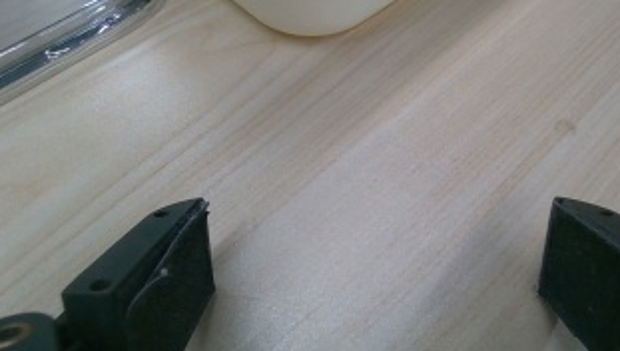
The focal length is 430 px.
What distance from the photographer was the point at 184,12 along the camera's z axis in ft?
0.501

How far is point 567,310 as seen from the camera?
8.4cm

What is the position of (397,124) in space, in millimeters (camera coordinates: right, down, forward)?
(25, -15, 125)

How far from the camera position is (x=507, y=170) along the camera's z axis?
115 mm

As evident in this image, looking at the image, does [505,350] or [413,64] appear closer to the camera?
[505,350]

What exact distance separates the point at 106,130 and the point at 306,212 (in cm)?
6.3

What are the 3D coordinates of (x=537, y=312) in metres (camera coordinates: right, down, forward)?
(0.052, 0.032, 0.095)

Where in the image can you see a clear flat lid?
(2, 24)

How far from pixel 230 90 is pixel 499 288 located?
0.093m

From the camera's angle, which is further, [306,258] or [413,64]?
[413,64]

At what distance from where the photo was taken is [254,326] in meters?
0.097

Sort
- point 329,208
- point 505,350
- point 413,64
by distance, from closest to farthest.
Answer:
point 505,350 < point 329,208 < point 413,64

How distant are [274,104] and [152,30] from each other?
0.173 ft

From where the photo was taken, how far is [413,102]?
12.9 cm

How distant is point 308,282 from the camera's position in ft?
0.334

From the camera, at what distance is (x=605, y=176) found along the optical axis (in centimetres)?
11.3

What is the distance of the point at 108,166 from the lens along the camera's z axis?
0.397 feet

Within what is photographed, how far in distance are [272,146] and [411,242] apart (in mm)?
47
